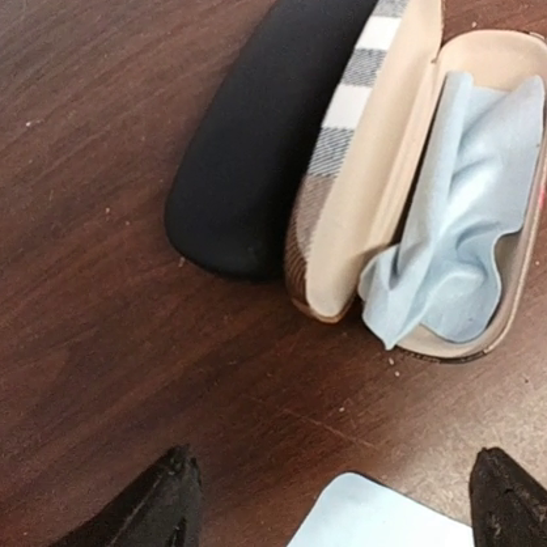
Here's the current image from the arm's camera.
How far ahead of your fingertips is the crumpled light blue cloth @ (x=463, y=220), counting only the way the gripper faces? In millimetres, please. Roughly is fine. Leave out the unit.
99
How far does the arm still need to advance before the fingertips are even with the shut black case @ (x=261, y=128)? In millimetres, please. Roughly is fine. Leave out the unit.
110
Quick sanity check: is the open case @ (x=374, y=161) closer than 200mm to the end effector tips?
Yes
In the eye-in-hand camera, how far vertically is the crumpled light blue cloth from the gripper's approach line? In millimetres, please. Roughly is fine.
up by 25
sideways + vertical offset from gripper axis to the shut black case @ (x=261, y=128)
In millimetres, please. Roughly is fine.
left by 30, up by 59
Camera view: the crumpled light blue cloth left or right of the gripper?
right
